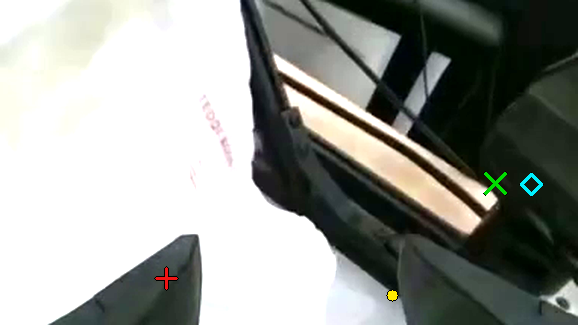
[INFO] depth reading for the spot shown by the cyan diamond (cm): 25.8
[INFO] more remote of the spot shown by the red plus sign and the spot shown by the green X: spot shown by the green X
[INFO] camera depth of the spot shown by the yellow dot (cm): 34.5
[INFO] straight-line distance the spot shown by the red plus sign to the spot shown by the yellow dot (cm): 29.1
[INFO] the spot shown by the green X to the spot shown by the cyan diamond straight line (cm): 2.3
